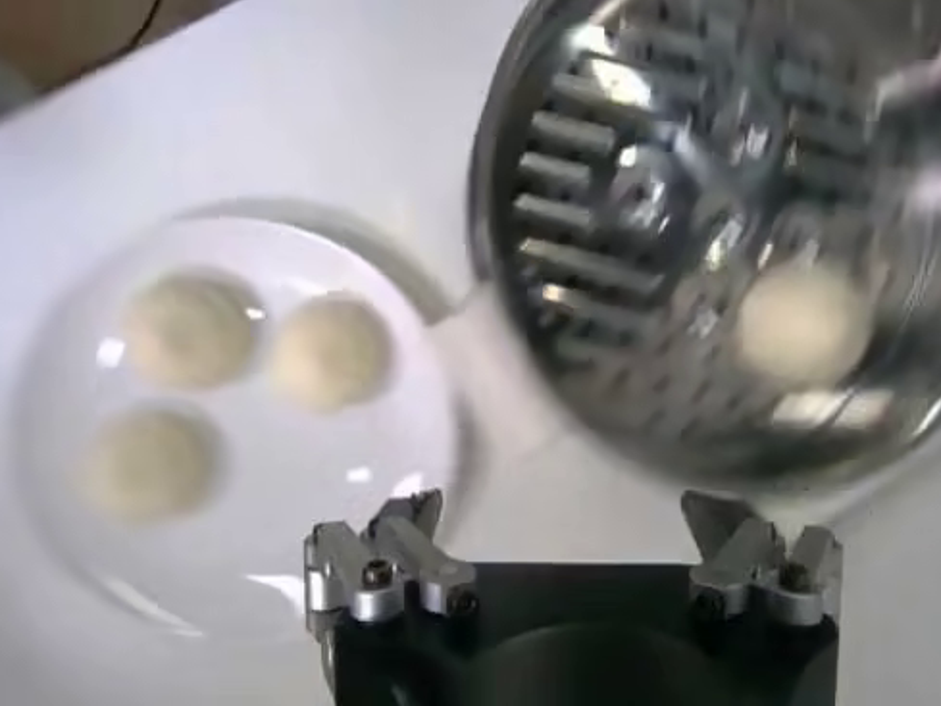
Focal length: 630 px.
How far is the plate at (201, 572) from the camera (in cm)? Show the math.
Actual size ≈ 32.5 cm
Opposite edges: (72, 570), (378, 272)
Size in the image = √((378 − 72)² + (570 − 272)²) = 427 px
Depth = focal length × actual size / size in the image = 630 × 32.5 / 427 = 48.0 cm
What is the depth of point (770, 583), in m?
0.151
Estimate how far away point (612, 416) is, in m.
0.378
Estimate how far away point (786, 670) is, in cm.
12.9
